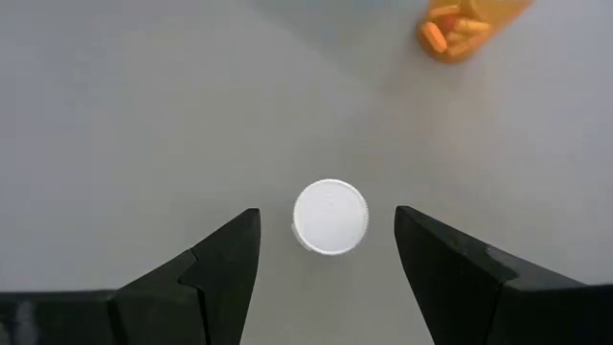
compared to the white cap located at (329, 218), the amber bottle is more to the right in this shot.
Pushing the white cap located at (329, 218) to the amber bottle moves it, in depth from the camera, farther
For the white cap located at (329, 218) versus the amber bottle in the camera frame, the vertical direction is down.
